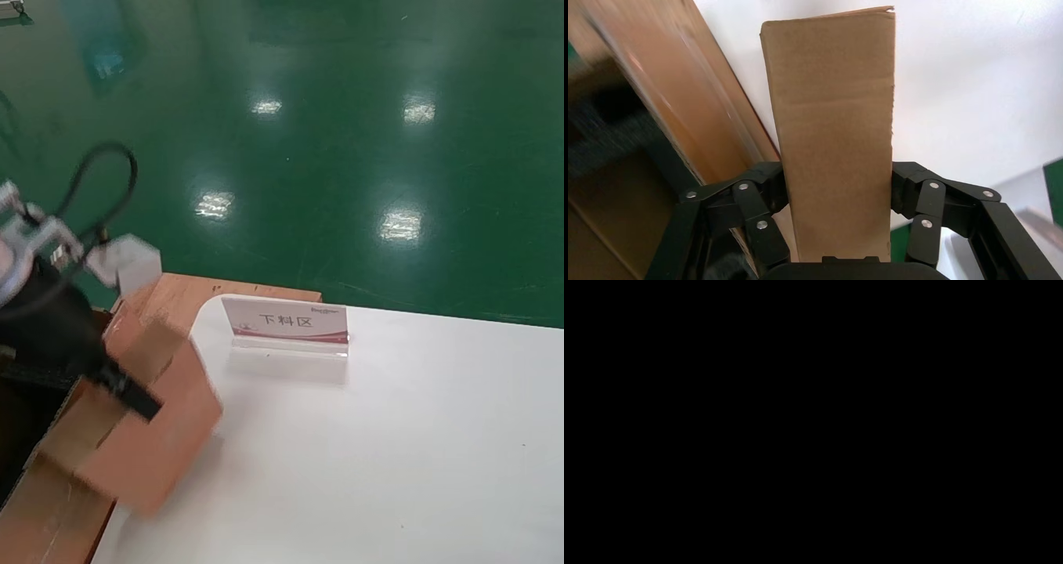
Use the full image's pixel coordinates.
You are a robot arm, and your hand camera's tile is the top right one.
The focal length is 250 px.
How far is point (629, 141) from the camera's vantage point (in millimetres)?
355

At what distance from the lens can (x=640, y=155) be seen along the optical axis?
0.470m

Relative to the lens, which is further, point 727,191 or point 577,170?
point 577,170

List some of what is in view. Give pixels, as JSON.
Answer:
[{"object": "small box", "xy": [834, 128]}]

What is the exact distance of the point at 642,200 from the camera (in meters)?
0.466

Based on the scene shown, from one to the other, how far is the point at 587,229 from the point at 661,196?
12.8cm

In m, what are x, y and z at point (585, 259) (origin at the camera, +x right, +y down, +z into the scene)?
(-0.335, 0.170, 0.367)

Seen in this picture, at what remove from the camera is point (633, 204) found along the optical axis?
1.476 feet

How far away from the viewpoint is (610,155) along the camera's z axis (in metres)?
0.362

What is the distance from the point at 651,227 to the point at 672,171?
0.356 feet

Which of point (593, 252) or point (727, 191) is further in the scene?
point (593, 252)

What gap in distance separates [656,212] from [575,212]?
12.5cm

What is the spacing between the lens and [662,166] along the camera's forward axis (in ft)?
1.581

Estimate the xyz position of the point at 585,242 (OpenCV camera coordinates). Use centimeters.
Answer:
(-34.1, 14.8, 37.2)

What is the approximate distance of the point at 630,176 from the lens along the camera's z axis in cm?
46.0

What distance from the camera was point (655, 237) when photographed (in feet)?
1.527

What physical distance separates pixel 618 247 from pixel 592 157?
155 mm
